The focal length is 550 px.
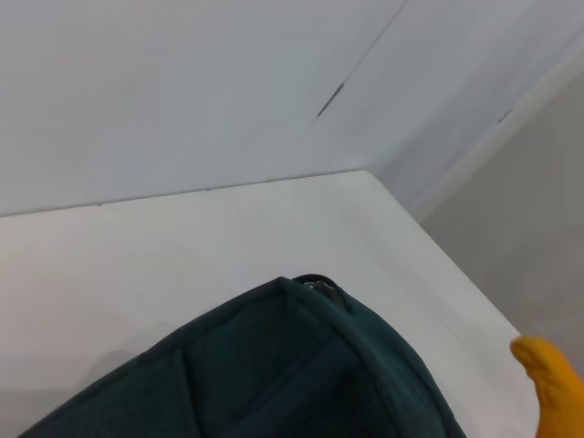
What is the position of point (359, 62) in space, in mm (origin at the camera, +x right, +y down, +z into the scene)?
(72, -157, 549)

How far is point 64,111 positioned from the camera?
35.5 centimetres

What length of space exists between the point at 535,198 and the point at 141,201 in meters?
1.15

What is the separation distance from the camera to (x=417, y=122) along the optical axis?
32.58 inches

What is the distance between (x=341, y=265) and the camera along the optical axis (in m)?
0.63

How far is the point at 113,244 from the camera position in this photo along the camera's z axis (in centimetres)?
44.7

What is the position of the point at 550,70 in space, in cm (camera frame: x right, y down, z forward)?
(50.2, -28.7, 106.6)

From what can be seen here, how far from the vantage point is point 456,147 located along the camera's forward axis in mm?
1110

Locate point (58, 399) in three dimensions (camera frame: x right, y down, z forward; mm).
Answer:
(-136, 106, 336)

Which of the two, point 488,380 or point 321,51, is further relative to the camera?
point 488,380

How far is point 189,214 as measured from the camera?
1.741ft

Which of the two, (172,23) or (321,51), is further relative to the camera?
(321,51)

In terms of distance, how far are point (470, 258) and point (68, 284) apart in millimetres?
1275

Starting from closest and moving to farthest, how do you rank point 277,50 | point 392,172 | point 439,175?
1. point 277,50
2. point 392,172
3. point 439,175

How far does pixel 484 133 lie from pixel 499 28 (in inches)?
18.93

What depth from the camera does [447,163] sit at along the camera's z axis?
1.18 m

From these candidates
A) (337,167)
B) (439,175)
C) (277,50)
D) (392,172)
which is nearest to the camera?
(277,50)

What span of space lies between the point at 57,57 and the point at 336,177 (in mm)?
508

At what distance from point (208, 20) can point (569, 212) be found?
4.006 feet

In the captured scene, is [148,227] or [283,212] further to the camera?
[283,212]

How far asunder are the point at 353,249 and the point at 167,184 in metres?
0.26

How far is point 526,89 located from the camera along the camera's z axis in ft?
3.51

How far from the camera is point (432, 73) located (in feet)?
2.27
